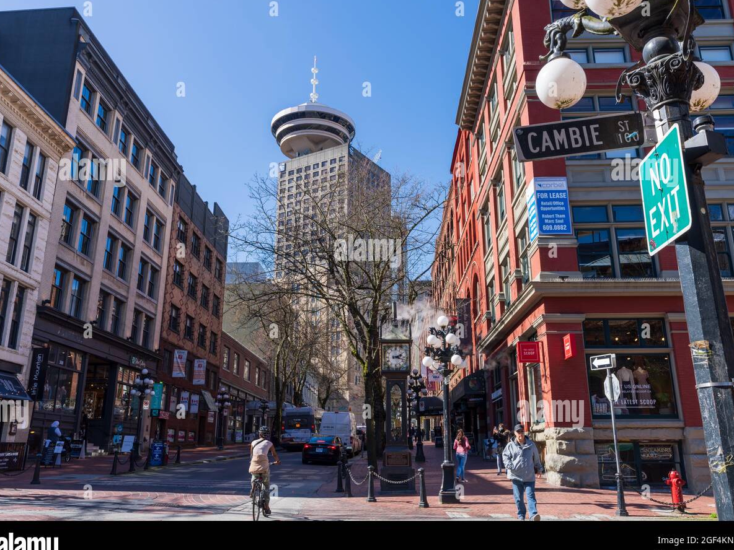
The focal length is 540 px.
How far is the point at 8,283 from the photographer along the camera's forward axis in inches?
929

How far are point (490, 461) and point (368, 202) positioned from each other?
1570cm

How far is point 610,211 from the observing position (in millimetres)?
20294

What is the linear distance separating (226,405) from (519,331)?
105ft

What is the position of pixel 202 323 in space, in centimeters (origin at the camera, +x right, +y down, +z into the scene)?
(-1464, 428, 4814)

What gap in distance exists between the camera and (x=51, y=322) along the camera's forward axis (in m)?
26.4

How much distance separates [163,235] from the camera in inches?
1596

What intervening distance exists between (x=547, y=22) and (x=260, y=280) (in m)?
15.8

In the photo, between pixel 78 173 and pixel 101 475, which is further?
pixel 78 173

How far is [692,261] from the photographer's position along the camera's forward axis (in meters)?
3.60

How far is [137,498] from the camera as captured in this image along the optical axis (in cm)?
1375

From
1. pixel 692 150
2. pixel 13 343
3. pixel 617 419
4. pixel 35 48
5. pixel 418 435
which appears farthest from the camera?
pixel 418 435

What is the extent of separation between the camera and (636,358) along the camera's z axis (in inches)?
744

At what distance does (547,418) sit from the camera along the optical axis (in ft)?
60.8

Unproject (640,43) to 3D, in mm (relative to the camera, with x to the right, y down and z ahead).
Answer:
(2349, -1991, 4672)

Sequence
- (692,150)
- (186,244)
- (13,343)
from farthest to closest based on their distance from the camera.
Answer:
1. (186,244)
2. (13,343)
3. (692,150)

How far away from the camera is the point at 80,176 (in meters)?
29.5

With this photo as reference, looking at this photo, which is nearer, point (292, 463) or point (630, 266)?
point (630, 266)

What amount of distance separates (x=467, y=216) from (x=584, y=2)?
3263 centimetres

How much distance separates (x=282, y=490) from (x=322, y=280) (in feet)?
44.8

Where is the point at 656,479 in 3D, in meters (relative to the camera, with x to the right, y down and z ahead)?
(9.56, 6.76, 17.79)

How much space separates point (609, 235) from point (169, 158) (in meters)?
33.1

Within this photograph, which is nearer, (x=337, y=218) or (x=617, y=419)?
(x=617, y=419)
